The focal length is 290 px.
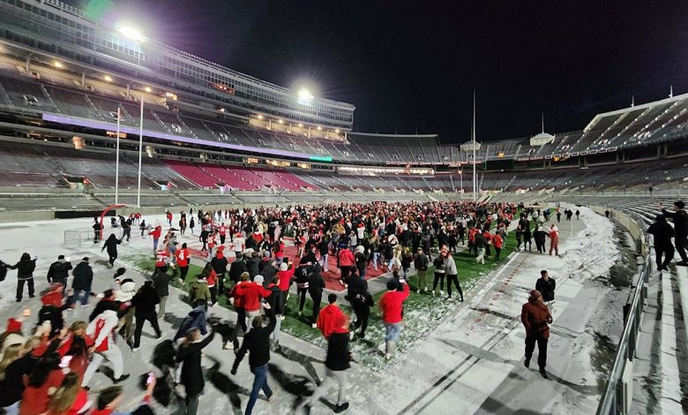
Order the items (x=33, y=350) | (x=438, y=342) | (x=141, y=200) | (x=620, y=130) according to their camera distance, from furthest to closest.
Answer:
(x=620, y=130), (x=141, y=200), (x=438, y=342), (x=33, y=350)

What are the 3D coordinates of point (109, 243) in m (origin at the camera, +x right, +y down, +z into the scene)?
(-9.51, 1.45, 11.77)

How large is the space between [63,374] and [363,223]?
15.9 metres

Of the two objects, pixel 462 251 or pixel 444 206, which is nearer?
pixel 462 251

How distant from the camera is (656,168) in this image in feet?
156

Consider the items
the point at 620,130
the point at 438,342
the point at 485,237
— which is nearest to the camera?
the point at 438,342

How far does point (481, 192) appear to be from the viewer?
69500mm

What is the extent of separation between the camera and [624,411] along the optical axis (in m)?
3.47

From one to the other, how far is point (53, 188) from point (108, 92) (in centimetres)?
2821

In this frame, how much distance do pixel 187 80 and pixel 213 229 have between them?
53.5 meters

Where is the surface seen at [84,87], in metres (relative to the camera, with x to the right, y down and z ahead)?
(-41.46, -19.08, 46.25)

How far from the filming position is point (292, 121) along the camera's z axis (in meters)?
75.2

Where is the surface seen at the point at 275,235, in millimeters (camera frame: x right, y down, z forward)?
(-3625, 1473, 15367)

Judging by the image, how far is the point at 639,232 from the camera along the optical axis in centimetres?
1460

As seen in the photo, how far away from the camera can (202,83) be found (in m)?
58.2

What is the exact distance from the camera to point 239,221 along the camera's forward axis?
20.1 m

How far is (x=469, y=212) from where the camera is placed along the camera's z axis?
1102 inches

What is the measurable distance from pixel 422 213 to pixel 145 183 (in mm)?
35992

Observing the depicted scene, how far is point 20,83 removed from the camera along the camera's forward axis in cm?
3875

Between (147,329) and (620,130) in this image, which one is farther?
(620,130)

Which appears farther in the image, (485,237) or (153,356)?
(485,237)

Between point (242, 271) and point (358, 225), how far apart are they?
27.4ft

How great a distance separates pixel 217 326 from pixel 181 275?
12.0 ft
